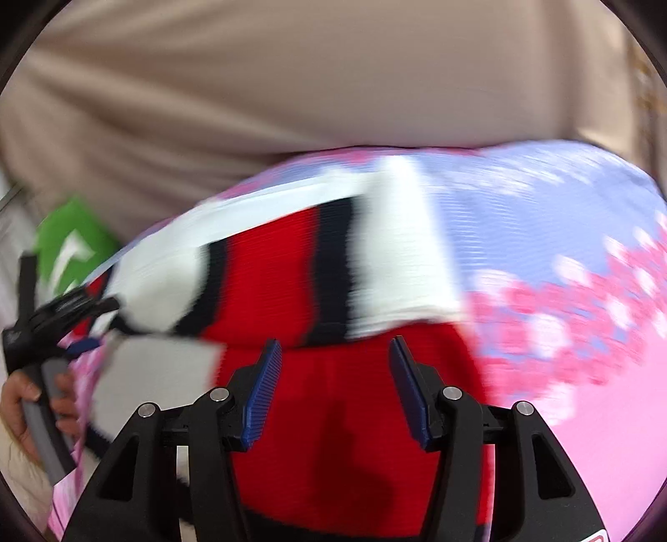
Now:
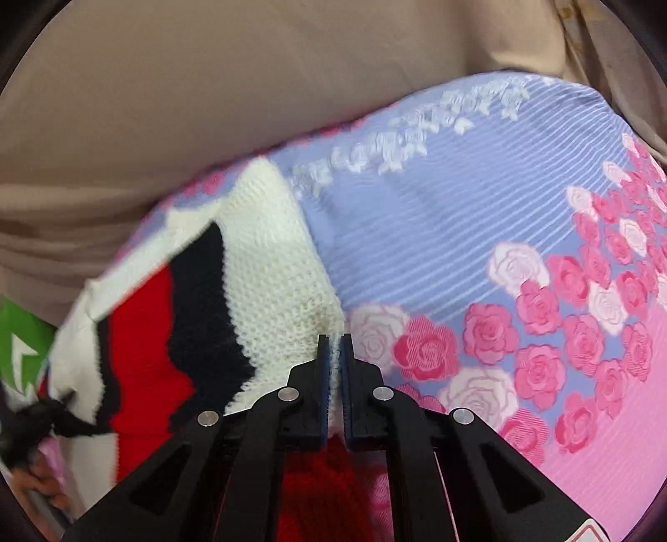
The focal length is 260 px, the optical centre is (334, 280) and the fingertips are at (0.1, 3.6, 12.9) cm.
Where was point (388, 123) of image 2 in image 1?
[504, 161]
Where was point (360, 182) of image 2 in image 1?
[485, 196]
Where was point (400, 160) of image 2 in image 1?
[514, 191]
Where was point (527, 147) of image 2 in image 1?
[594, 207]
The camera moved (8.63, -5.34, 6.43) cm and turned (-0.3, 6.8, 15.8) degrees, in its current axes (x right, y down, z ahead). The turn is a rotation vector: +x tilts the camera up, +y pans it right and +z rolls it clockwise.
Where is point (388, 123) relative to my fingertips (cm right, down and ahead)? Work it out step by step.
Match in image 1: (504, 161)
Lens distortion: too large to triangulate
Depth ≈ 21.3 cm
Right of the camera ≈ 5.2 cm
Down from the camera ≈ -15.1 cm
From the fingertips = (right, down, depth) − fingertips = (5.2, -15.1, 21.3) − (0.1, 3.6, 12.9) = (5.1, -18.7, 8.4) cm
If I closed now, would that point be between the fingertips? no
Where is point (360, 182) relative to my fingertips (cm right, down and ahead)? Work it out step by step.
Match in image 1: (485, 196)
Lens distortion: too large to triangulate
Depth ≈ 18.4 cm
Right of the camera ≈ 1.9 cm
Down from the camera ≈ -7.3 cm
From the fingertips = (right, down, depth) − fingertips = (1.9, -7.3, 18.4) − (0.1, 3.6, 12.9) = (1.8, -10.9, 5.5) cm
If I closed now, would that point be between the fingertips? no
